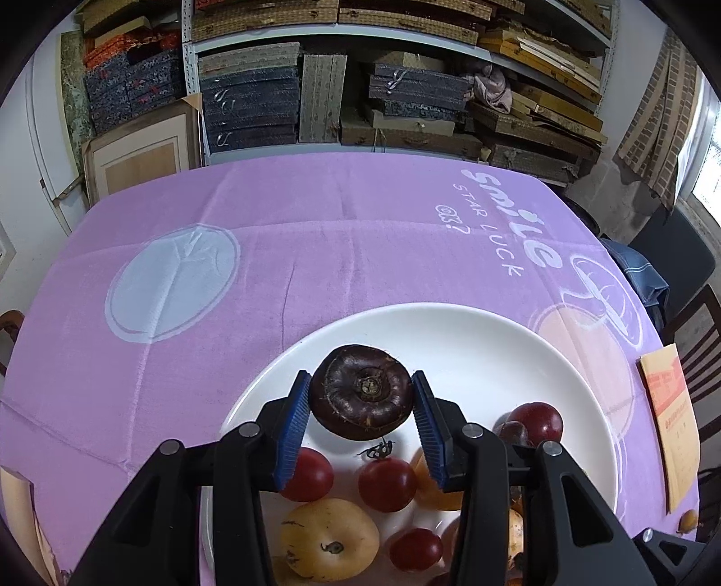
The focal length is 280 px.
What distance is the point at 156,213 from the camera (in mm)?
293

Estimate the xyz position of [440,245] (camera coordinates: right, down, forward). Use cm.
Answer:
(8.2, -6.5, 27.8)

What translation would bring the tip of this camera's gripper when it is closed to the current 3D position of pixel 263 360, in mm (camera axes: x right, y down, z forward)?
(-70, 3, 55)

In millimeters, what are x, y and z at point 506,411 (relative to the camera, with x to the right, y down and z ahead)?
(100, 72, 164)

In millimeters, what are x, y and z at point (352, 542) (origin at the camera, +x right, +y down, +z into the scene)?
(-4, 102, 88)

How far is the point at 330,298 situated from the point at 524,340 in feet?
0.499

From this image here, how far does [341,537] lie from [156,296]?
249 mm

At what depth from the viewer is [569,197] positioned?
123.6cm

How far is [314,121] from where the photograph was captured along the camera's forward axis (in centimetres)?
91.7

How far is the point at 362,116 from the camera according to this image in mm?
991

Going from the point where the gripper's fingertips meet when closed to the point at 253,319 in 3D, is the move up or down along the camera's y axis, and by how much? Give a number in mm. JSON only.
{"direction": "up", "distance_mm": 25}

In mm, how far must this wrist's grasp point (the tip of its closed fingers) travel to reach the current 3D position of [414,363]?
57

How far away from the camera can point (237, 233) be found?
0.269 metres

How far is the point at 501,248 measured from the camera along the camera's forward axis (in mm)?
288

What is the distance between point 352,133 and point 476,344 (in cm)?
105.4

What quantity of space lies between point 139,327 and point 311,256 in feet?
0.582

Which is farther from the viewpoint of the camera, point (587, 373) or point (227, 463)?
point (587, 373)

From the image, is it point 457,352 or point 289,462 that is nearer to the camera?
point 289,462

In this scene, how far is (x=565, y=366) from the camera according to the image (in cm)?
15.6

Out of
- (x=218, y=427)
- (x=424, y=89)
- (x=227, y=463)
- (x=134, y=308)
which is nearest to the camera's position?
(x=227, y=463)

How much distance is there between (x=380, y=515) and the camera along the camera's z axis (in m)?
0.124

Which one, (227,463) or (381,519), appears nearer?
(227,463)

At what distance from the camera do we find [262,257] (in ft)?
0.813

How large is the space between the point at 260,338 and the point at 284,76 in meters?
1.052

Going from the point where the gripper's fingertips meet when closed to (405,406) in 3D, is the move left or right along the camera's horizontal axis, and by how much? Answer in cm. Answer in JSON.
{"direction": "right", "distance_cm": 1.8}

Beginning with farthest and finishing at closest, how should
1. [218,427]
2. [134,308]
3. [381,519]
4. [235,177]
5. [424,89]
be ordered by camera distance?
[424,89], [235,177], [134,308], [218,427], [381,519]

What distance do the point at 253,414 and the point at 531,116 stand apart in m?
1.349
